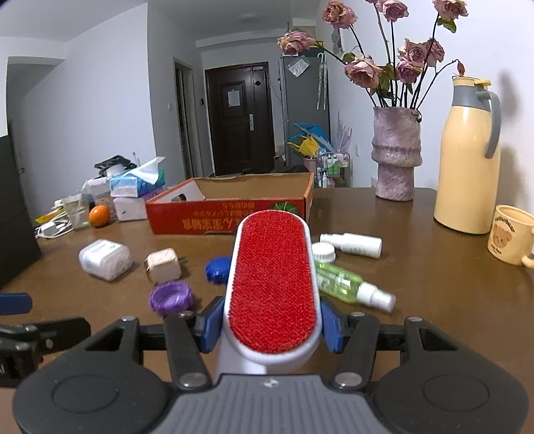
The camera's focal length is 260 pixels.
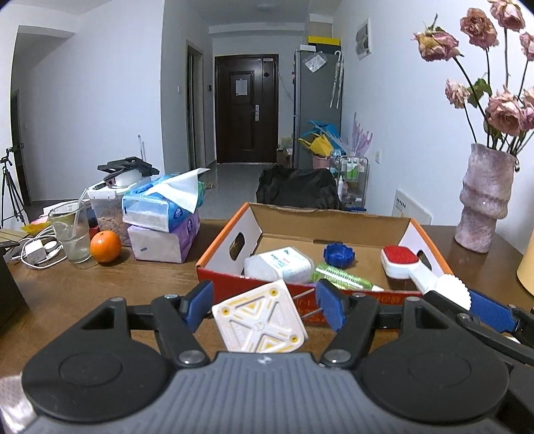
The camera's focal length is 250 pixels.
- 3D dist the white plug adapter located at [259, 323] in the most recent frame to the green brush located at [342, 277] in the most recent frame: 23.4 cm
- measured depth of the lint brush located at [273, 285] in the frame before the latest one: 13.3 cm
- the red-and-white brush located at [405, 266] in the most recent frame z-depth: 29.8 cm
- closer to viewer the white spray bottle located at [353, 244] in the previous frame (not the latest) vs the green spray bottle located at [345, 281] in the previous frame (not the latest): the green spray bottle
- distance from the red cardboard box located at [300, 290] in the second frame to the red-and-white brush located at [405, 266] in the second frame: 15.8 cm
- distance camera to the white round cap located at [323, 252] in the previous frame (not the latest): 37.3 cm
